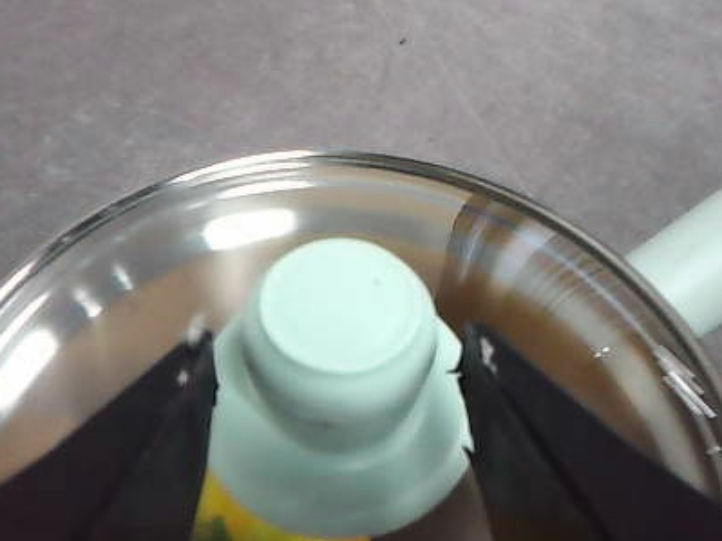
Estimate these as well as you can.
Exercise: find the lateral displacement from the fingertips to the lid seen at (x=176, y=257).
1.6 in left, more or less.

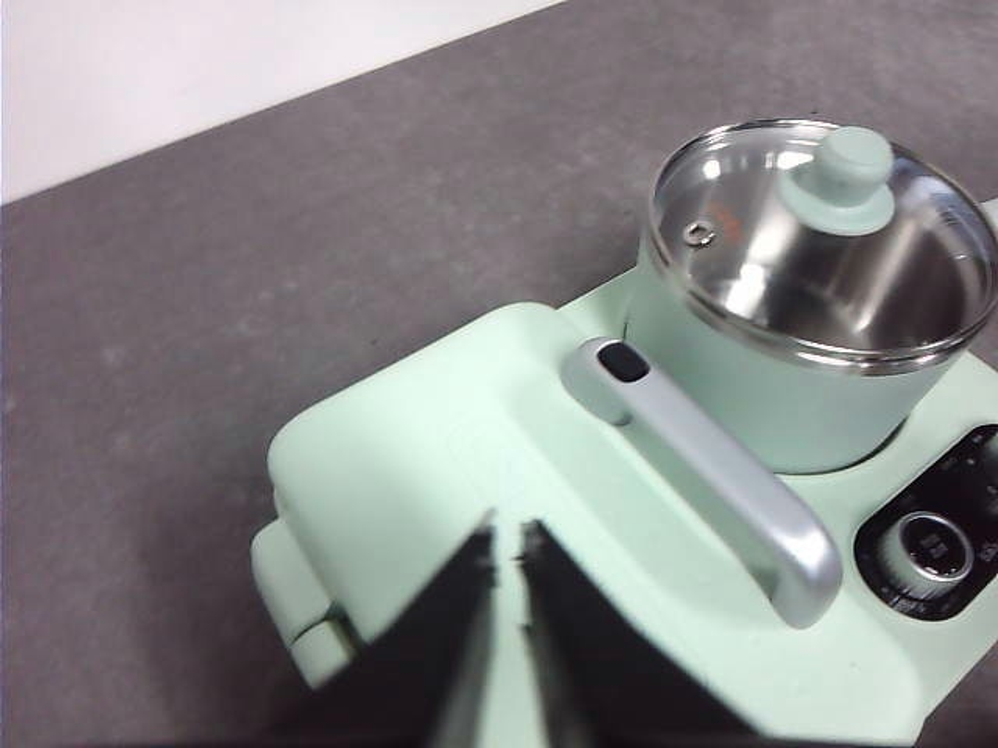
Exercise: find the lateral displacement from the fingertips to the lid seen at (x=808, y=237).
5.2 in right, more or less.

